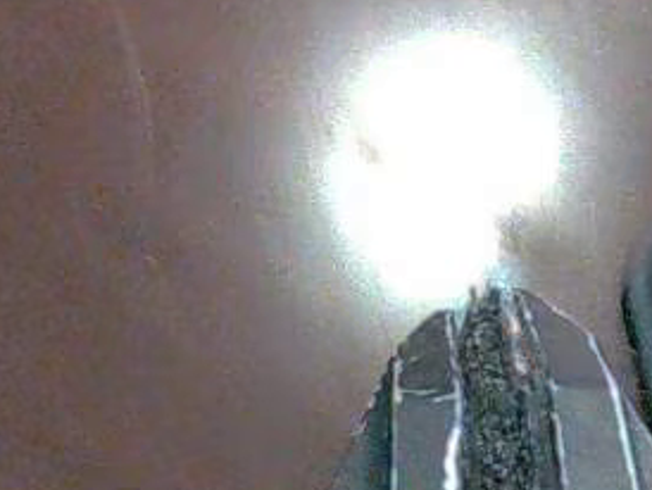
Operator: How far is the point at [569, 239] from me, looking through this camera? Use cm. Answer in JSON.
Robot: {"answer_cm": 13.5}
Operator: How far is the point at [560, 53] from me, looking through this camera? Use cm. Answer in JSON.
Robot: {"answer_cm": 15.0}
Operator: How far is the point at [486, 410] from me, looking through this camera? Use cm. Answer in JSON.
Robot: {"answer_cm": 8.5}
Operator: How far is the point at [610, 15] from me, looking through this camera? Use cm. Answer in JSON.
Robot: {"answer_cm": 15.3}
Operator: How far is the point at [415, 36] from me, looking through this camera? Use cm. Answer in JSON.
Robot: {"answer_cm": 15.4}
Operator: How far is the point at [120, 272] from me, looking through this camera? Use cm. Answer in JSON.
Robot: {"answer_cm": 13.7}
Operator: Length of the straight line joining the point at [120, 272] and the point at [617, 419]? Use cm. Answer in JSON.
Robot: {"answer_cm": 7.8}
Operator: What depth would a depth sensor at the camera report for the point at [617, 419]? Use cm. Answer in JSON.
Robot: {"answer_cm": 8.1}
